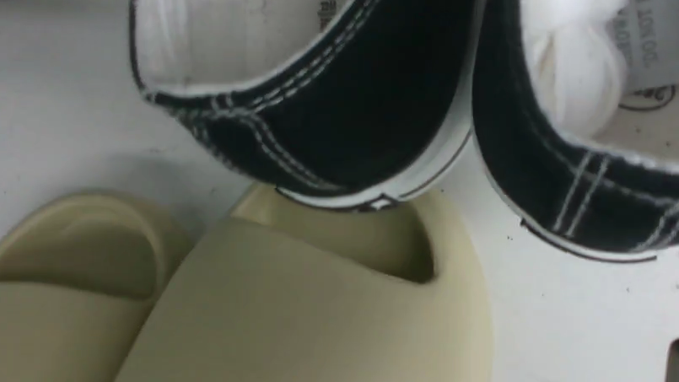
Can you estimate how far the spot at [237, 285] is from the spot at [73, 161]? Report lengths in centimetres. Looks like 14.2 cm.
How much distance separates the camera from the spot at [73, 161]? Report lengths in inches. Its depth is about 13.6 in.
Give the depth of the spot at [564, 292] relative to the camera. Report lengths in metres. 0.258 m or so.
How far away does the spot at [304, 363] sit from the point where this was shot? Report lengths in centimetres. I'd estimate 22.5 cm.
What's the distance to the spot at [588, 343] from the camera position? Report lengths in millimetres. I'd say 253 mm.
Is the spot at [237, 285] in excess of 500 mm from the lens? No.
